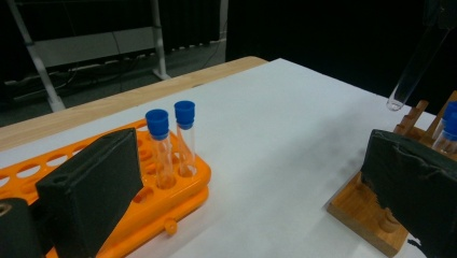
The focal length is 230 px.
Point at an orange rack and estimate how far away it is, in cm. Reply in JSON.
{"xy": [158, 206], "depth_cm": 19.5}
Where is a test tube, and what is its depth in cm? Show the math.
Pixel: (157, 115)
Endpoints: (154, 150), (171, 148)
Span in the image = sqrt((171 - 154)^2 + (150 - 148)^2) = 17 px
True span: about 1.3 cm
Distance = focal length * true span / span in the image = 230 * 1.3 / 17 = 17.6 cm
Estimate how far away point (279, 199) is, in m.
0.261
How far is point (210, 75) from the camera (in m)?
0.558
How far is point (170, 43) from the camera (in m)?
2.282
